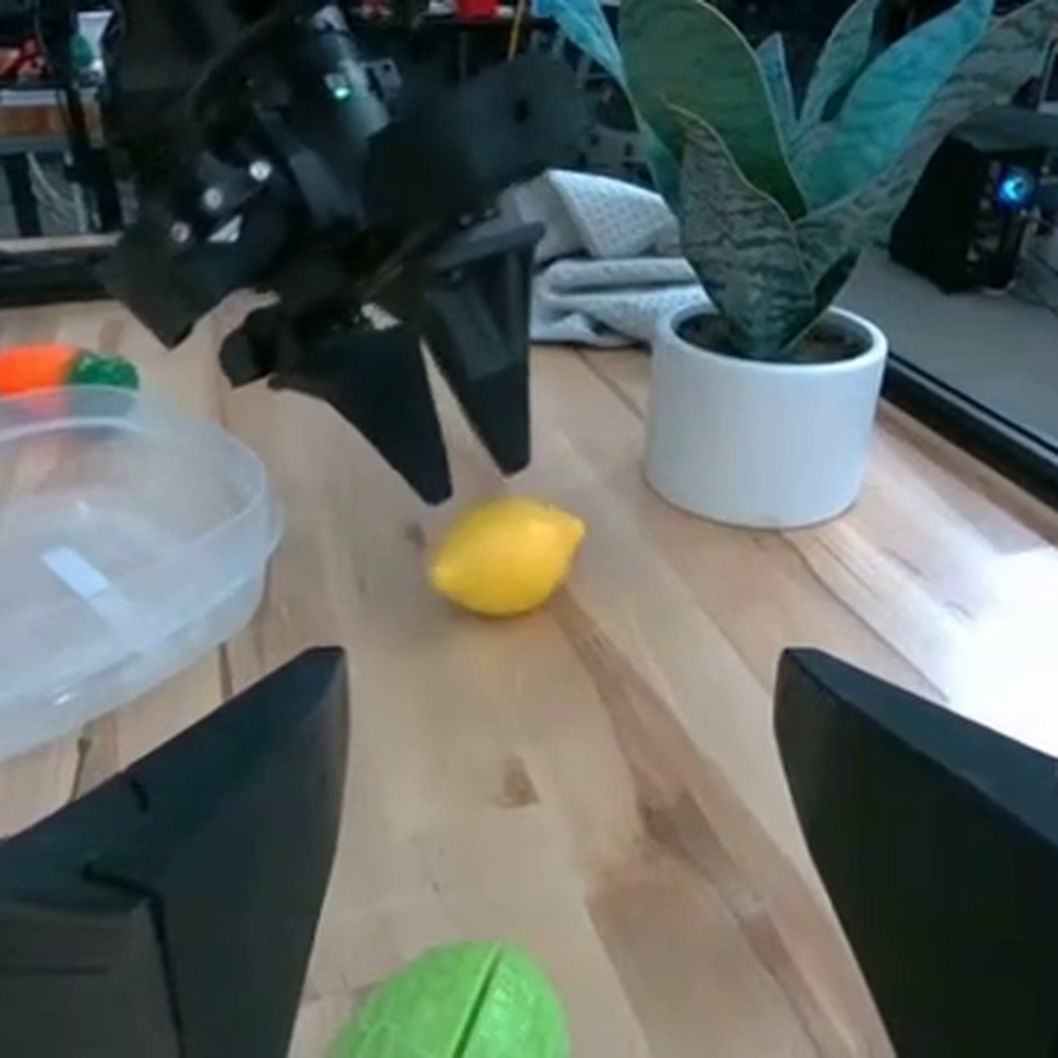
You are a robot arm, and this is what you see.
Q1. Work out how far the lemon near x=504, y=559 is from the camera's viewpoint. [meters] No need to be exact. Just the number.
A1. 0.34

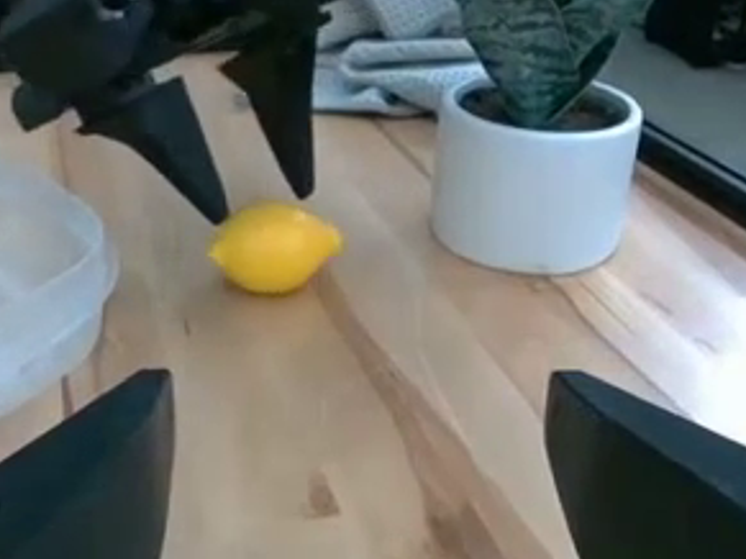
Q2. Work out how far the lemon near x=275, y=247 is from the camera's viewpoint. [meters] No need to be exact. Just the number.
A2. 0.38

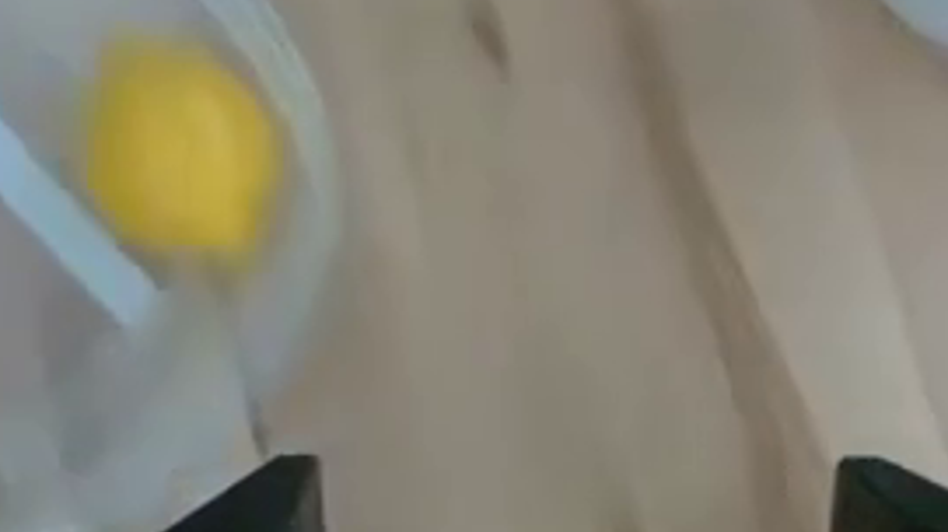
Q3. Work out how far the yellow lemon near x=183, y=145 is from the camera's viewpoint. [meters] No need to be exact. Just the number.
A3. 0.24

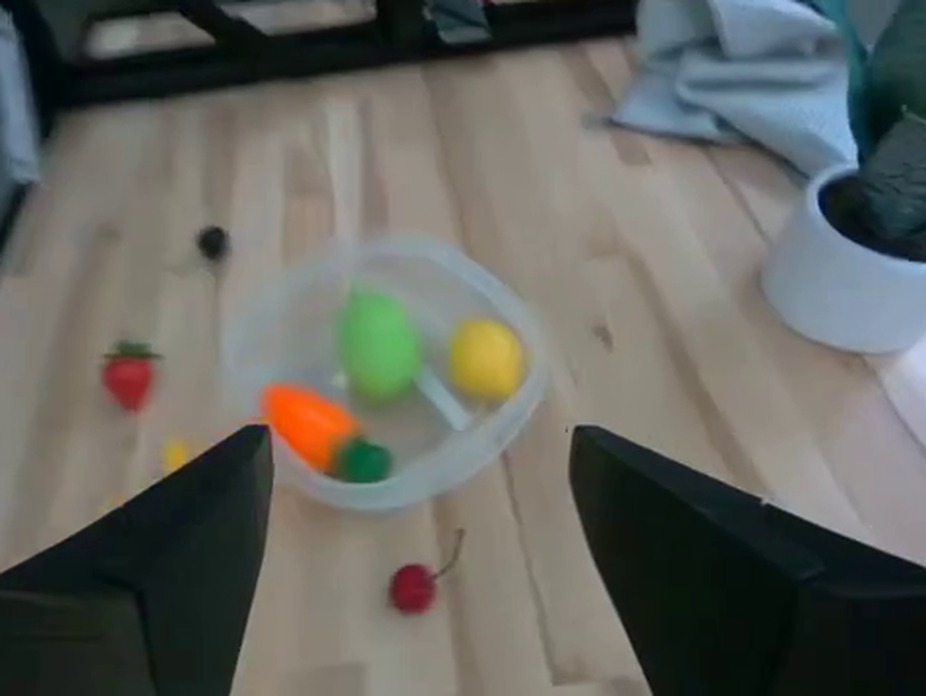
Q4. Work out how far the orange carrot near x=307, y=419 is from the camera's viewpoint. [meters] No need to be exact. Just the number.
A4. 0.35

